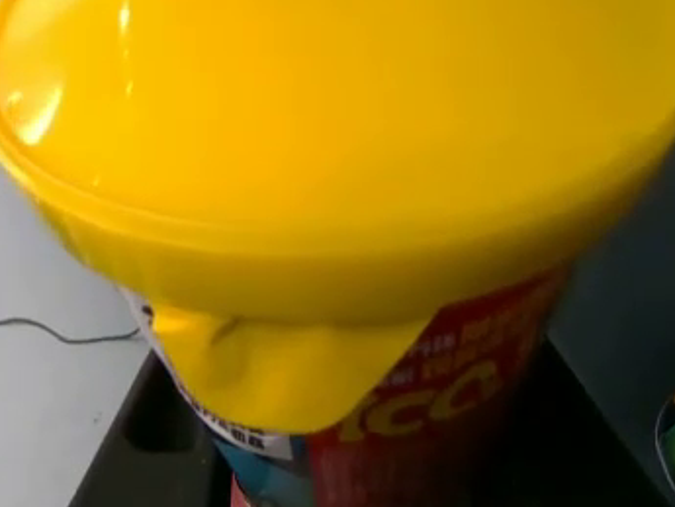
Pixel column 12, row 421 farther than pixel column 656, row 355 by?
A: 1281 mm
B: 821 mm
B
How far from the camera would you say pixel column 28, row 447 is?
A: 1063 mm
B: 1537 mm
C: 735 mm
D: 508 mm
A
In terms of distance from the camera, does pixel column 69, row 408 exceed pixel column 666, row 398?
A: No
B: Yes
B
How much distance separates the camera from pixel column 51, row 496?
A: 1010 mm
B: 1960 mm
A
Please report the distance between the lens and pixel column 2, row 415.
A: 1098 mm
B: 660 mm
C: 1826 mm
A
